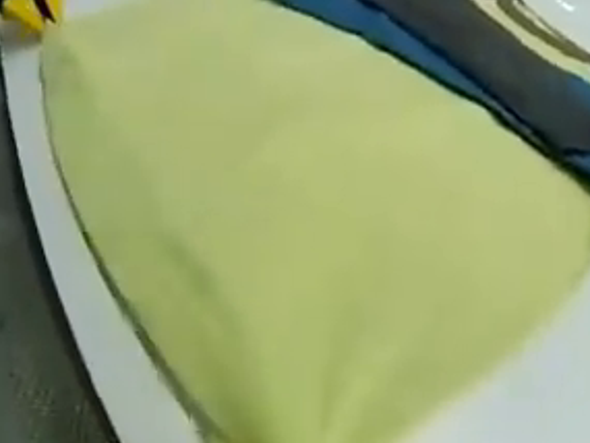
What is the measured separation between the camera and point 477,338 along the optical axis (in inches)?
5.93

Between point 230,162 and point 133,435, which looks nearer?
point 133,435

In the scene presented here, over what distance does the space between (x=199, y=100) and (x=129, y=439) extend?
0.170 meters

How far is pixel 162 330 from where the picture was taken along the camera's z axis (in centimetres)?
14.6

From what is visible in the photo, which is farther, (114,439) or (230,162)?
(230,162)

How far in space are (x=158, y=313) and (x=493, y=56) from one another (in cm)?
27.5

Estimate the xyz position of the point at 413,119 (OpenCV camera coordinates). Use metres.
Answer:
(0.063, -0.056, 0.227)

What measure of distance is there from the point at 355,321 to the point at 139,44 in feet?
0.755

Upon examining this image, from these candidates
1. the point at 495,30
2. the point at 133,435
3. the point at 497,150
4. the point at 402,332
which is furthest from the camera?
the point at 495,30

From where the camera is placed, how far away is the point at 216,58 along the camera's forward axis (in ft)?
0.832

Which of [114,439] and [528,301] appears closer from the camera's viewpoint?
[114,439]

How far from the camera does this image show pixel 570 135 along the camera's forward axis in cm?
22.6

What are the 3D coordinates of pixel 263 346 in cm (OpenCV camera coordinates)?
(-1.0, 4.2, 14.2)

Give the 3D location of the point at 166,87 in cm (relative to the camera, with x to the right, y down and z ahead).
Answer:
(-7.1, -7.7, 23.2)

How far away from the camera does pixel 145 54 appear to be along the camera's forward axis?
0.256m

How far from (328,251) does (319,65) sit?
0.136 meters

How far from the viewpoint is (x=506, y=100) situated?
0.791 feet

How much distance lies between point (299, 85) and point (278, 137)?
1.88 inches

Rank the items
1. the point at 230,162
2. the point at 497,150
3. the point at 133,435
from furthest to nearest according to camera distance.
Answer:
the point at 497,150
the point at 230,162
the point at 133,435

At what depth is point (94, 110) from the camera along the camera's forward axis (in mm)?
218

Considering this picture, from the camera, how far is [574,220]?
0.194 meters

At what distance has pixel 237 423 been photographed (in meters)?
0.127

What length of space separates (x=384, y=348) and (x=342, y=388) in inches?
0.82
